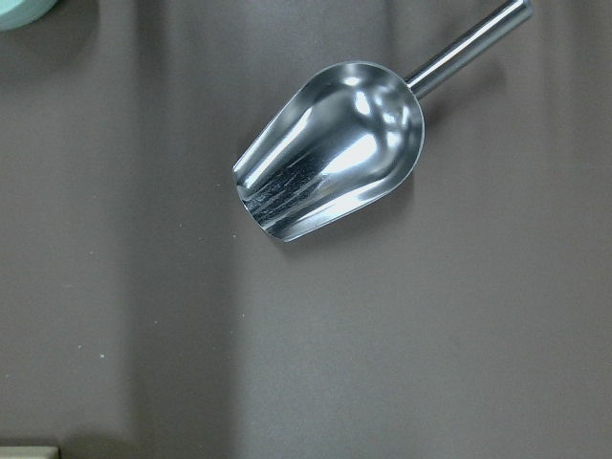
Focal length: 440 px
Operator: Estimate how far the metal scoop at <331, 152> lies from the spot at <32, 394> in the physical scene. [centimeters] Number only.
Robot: 30.5
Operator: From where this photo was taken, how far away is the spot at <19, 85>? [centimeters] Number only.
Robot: 34.7
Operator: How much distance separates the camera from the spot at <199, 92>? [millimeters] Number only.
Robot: 346
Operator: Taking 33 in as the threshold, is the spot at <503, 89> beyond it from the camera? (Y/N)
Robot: N
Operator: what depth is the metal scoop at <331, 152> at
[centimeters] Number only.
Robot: 32.7
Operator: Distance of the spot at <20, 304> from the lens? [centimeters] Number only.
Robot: 35.1
